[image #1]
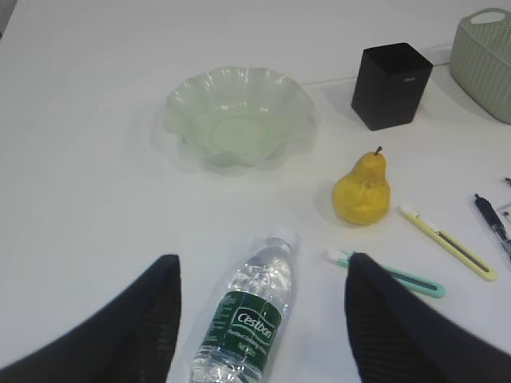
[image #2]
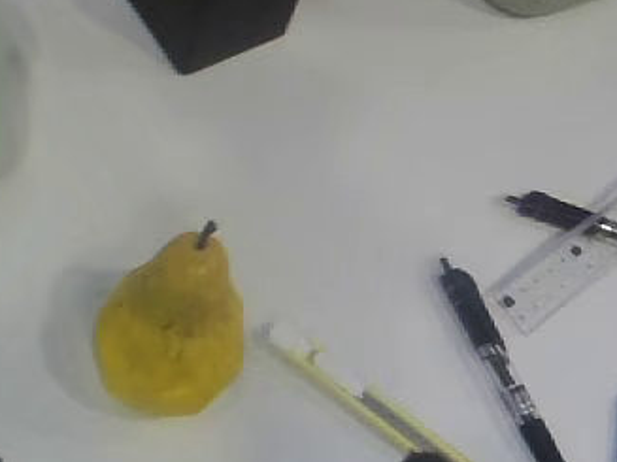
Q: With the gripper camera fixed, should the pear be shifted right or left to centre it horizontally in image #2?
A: right
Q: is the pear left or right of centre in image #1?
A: right
